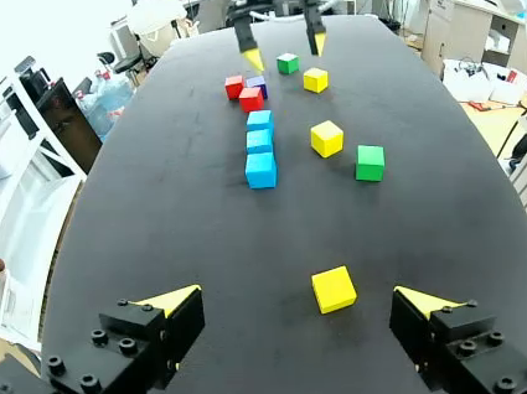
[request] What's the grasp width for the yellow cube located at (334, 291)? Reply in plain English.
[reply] A grasp on the yellow cube located at (334, 291) requires a jaw opening of about 1.3 inches.
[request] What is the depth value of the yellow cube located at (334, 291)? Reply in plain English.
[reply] Relative to the camera, the yellow cube located at (334, 291) sits at a depth of 8.0 inches.
